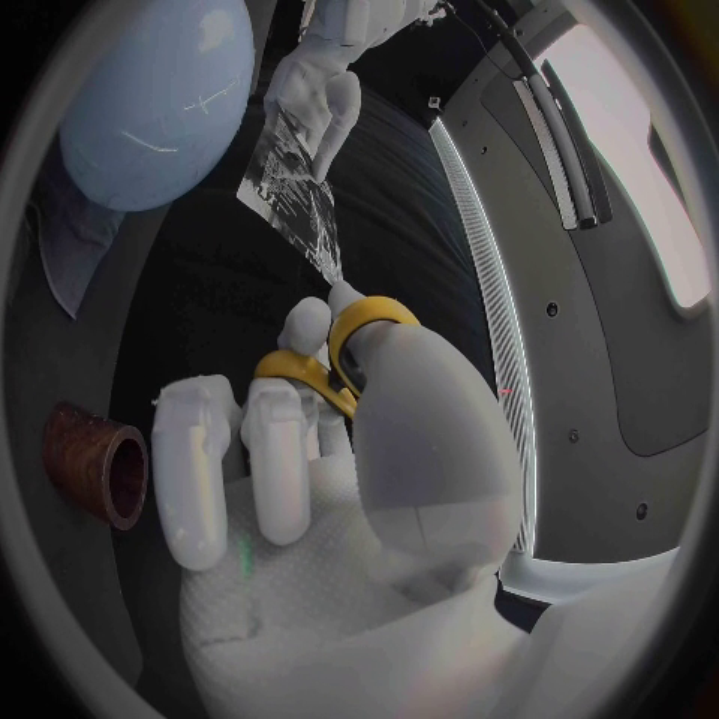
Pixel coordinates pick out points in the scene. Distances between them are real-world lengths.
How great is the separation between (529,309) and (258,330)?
4.959 ft

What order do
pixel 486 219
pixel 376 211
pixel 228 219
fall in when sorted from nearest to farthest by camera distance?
pixel 228 219 < pixel 376 211 < pixel 486 219

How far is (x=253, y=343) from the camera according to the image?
0.582 metres

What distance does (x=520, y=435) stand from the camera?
984 millimetres

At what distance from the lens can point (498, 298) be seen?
1.189m

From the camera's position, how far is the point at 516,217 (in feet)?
3.429

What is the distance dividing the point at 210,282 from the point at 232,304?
105 millimetres

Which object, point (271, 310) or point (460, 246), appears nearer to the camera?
point (271, 310)

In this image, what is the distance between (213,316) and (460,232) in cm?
170.3

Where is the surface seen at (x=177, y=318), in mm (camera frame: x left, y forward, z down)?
(544, 473, -101)

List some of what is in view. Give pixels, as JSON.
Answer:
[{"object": "scissors", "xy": [337, 352]}, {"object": "cup", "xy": [95, 466]}]

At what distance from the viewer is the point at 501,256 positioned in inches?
45.79

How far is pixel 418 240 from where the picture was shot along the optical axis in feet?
3.522

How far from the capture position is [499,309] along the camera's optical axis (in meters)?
1.181

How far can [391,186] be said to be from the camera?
3.523 feet

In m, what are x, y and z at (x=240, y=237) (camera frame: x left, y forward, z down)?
(0.411, 0.610, -0.353)

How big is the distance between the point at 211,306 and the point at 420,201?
1.340m

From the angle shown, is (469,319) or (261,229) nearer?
(261,229)
